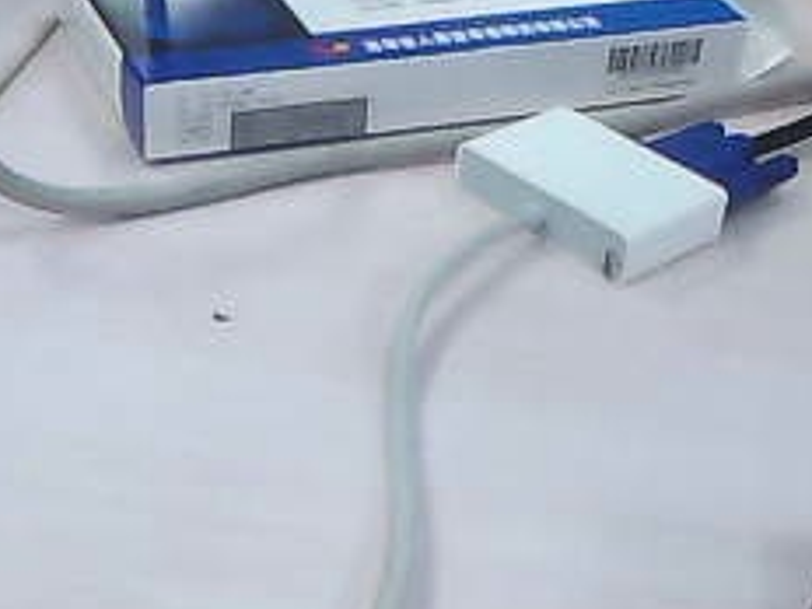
the white adapter at (558,173) actual length (inches) ... 2.4
